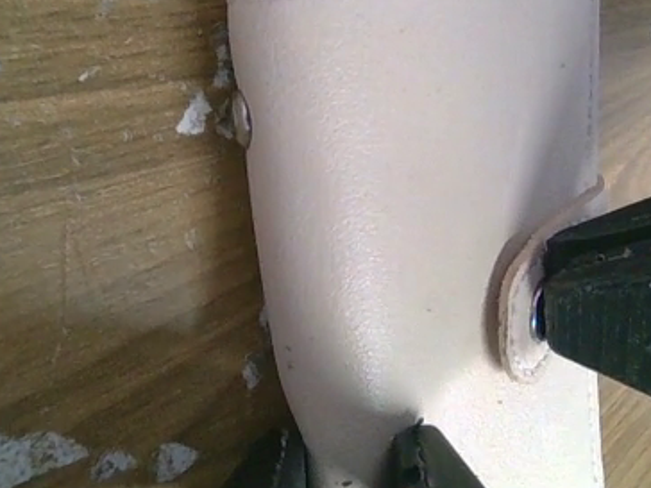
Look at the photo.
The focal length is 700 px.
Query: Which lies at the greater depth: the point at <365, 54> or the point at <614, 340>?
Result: The point at <614, 340>
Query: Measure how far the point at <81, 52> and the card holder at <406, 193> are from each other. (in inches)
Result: 1.6 inches
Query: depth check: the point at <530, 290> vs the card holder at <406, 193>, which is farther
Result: The point at <530, 290>
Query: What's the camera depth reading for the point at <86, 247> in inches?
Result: 2.9 inches
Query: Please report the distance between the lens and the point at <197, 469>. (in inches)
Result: 3.5 inches
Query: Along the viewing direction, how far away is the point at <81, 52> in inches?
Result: 2.8 inches
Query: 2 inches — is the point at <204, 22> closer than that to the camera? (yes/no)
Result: No
